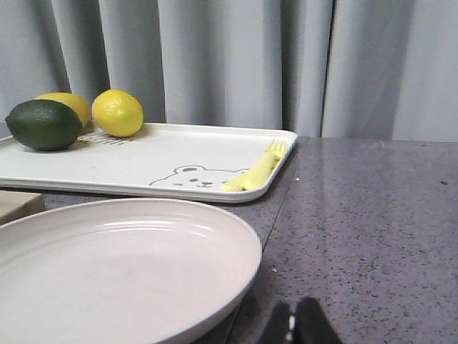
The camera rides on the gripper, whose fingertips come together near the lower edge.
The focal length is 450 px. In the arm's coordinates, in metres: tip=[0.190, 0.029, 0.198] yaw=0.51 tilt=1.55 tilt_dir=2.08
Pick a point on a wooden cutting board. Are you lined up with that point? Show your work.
Wooden cutting board: pixel (17, 205)
Spot straight below the gripper: below the image
Gap right in the image ~ -0.244 m
Gap up in the image ~ 0.268 m
Image right, in the arm's axes = (cos(yaw), sin(yaw)) = (cos(0.51), sin(0.51)) = (0.873, 0.488)
Image up, in the arm's axes = (-sin(yaw), cos(yaw)) = (-0.488, 0.873)
Move = gap right * image right + gap up * image up = -0.244 * (0.873, 0.488) + 0.268 * (-0.488, 0.873) = (-0.344, 0.115) m
Target = tip + move = (0.190, 0.029) + (-0.344, 0.115) = (-0.154, 0.144) m
Distance to move = sqrt((-0.344)**2 + 0.115**2) = 0.363 m
Lined up (within 0.02 m)? 0.363 >= 0.02, so no
